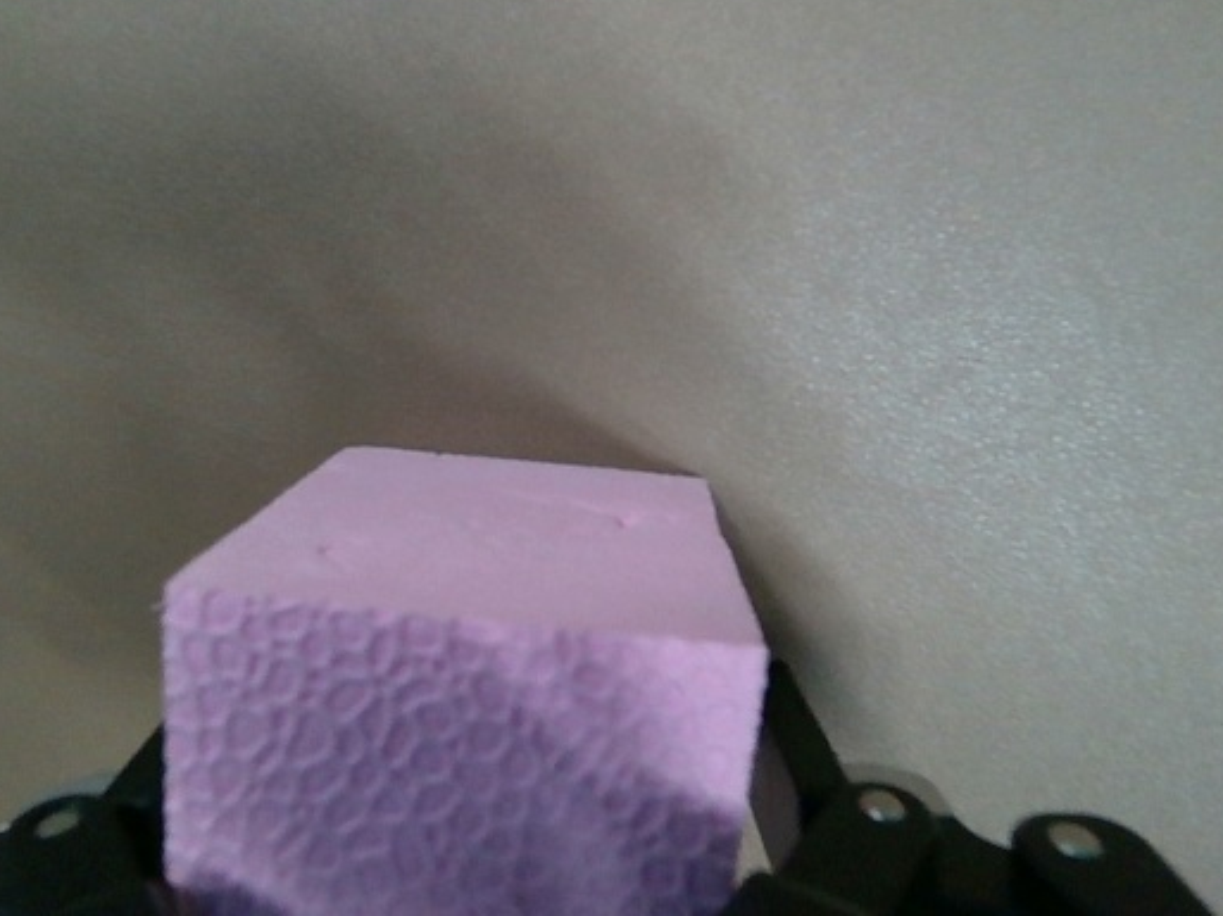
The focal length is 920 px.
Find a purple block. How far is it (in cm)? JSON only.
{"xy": [467, 679], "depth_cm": 9.1}
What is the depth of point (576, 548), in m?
0.113
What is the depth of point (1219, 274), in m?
0.138
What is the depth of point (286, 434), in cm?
15.4
